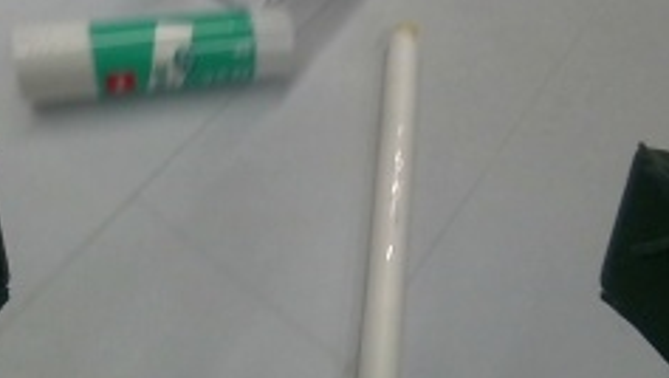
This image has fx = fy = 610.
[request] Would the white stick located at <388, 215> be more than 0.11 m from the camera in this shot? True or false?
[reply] true
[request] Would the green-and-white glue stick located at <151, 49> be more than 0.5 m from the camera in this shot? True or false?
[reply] false
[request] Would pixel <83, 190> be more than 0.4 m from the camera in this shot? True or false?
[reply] false
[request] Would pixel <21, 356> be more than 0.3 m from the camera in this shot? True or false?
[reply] false
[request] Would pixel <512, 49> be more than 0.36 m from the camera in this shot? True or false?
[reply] false
